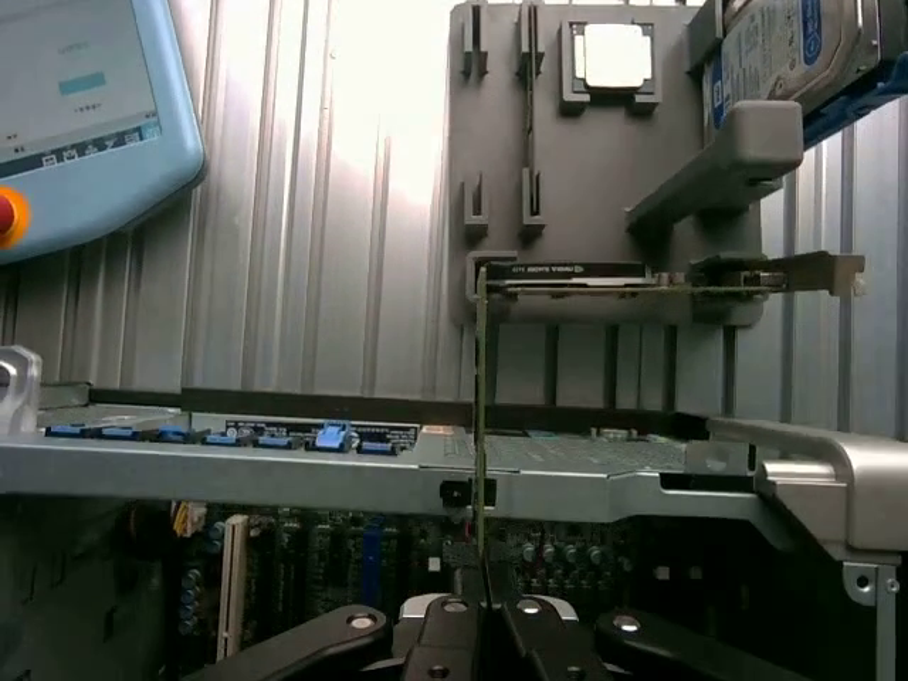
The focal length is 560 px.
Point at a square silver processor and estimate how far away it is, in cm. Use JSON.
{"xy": [613, 53], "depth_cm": 35.9}
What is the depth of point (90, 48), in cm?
33.6
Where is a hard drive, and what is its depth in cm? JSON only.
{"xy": [830, 56], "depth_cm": 24.9}
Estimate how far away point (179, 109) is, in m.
0.331
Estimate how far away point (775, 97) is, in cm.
28.8
